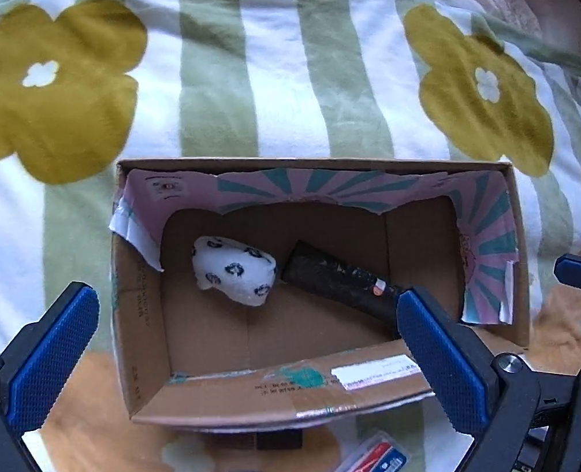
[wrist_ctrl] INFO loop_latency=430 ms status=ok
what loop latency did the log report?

The log reported a loop latency of 430 ms.

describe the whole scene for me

An open cardboard box with a pink and teal lining holds a small white item with dark markings and a long black item. Ribbed blue gripper pads come in from the left and right, with the right one overlapping the box. Below the box, part of a red, white and blue item shows at the bottom edge.

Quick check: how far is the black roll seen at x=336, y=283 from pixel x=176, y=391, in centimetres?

16.4

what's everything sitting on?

striped floral fabric

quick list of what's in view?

open box, white patterned item, black stick-like item, blue gripper pads, partly visible red-and-blue item

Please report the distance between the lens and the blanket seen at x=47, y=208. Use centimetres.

28.9

